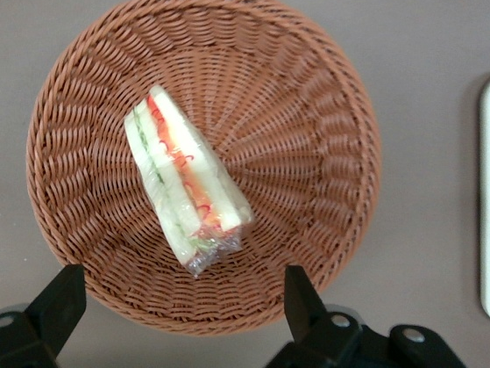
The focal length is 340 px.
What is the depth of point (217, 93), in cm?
31.1
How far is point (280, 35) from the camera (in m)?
0.271
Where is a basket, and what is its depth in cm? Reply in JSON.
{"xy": [315, 104], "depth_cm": 30.4}
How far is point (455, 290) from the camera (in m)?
0.352
